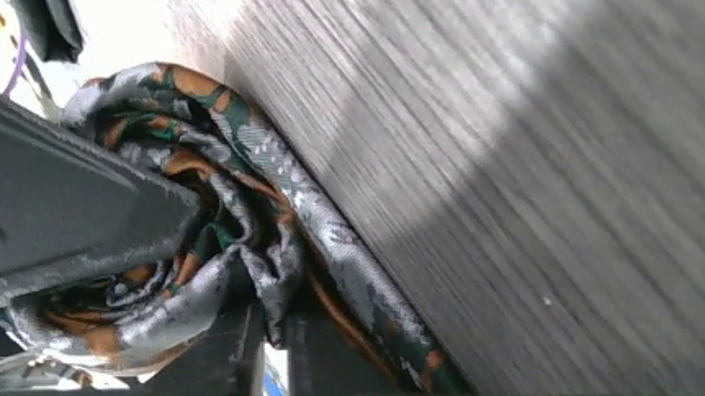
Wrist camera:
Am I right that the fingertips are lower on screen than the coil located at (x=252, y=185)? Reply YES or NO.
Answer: YES
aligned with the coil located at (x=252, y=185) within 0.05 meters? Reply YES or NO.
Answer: YES
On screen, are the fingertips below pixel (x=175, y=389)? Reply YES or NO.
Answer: NO
